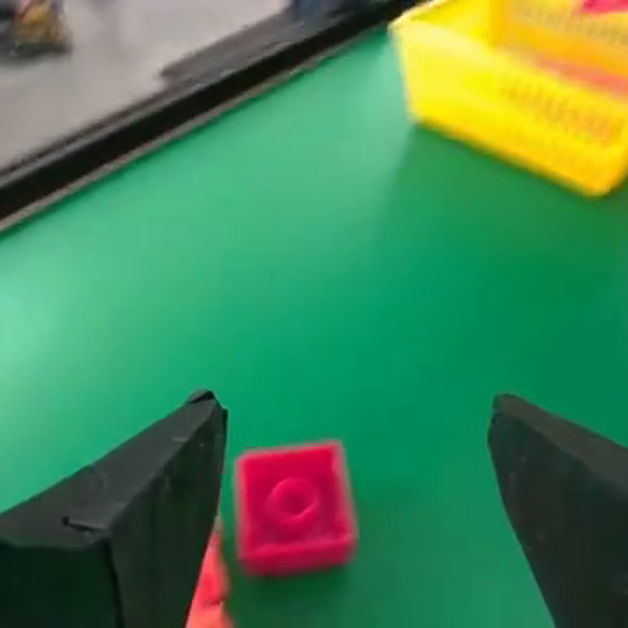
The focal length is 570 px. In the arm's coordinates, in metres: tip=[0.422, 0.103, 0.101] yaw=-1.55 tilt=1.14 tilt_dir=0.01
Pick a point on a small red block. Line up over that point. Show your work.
Small red block: at (293, 506)
Spot straight below the gripper: (335, 598)
Gap right in the picture ≈ -0.014 m
Gap up in the picture ≈ 0.021 m
Picture right, in the arm's axes = (cos(yaw), sin(yaw)) = (cos(-1.55), sin(-1.55)) = (0.021, -1.000)
Picture up, in the arm's axes = (-sin(yaw), cos(yaw)) = (1.000, 0.021)
Move = gap right × picture right + gap up × picture up = -0.014 × (0.021, -1.000) + 0.021 × (1.000, 0.021) = (0.021, 0.014) m
New position = tip + move = (0.422, 0.103) + (0.021, 0.014) = (0.443, 0.117) m
Distance to move = √(0.021² + 0.014²) = 0.025 m
Lined up to begin with (within 0.02 m)? 0.025 ≥ 0.02, so no
